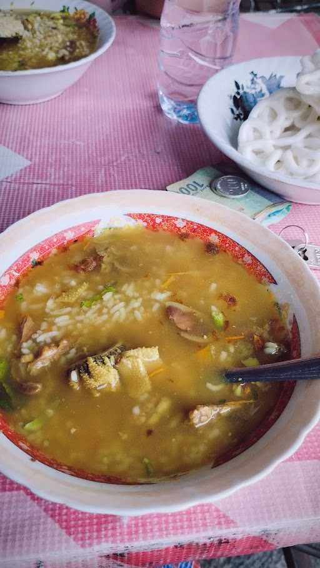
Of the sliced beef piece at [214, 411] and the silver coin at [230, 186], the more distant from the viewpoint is the silver coin.
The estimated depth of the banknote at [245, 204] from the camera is 47 cm.
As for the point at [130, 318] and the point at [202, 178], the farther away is the point at [202, 178].
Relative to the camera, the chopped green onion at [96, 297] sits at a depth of 40 cm.
